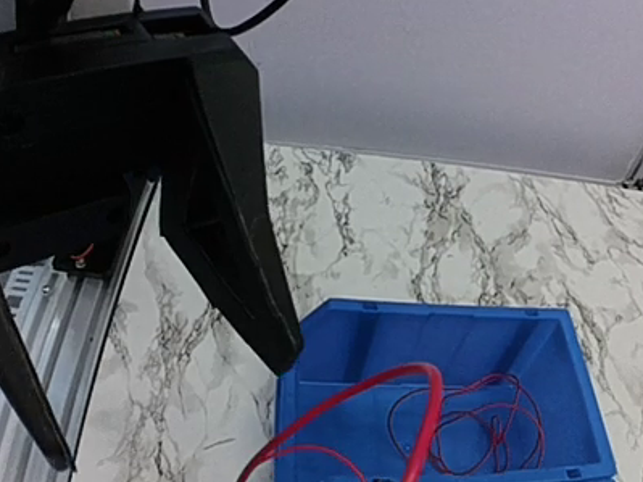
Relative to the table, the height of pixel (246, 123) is 36.8cm.
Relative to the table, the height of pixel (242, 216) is 35.8cm.
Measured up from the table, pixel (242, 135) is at 36.6cm.
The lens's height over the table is 44.9cm.
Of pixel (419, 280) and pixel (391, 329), pixel (391, 329) is higher.
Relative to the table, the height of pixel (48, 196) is 34.0cm.
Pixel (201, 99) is 37.3cm above the table.
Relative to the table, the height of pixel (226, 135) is 36.7cm.
